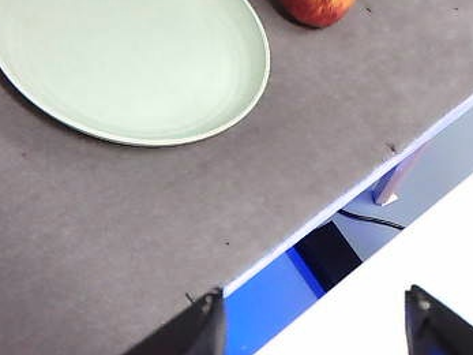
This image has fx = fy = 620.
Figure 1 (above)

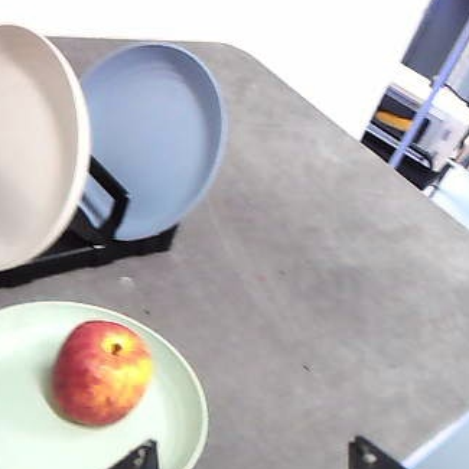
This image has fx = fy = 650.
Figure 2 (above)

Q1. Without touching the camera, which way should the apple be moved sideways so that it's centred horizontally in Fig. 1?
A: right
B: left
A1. B

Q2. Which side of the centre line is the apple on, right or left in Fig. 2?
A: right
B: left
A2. B

